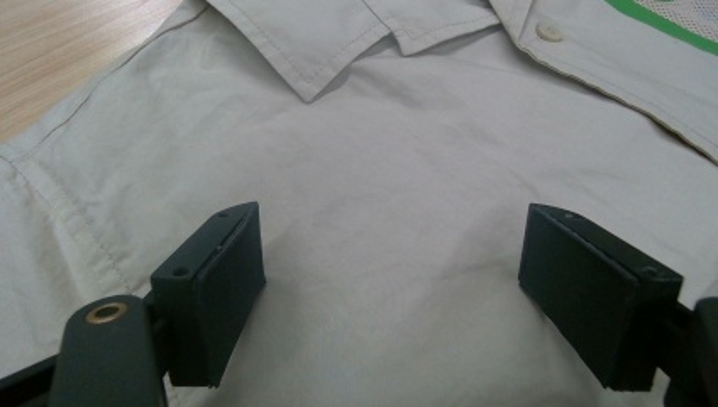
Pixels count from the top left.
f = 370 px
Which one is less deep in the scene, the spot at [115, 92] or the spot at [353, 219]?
The spot at [353, 219]
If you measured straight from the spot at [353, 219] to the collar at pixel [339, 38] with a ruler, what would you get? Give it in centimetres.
7.1 cm
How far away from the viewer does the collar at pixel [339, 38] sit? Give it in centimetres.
13.6 cm
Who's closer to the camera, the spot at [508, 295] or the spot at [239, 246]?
The spot at [239, 246]
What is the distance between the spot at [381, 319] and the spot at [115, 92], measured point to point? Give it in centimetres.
12.1 cm
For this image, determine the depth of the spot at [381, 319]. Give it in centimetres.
9.5 cm
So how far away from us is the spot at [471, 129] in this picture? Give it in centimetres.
12.4 cm
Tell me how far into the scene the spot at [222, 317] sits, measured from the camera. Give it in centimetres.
6.9 cm
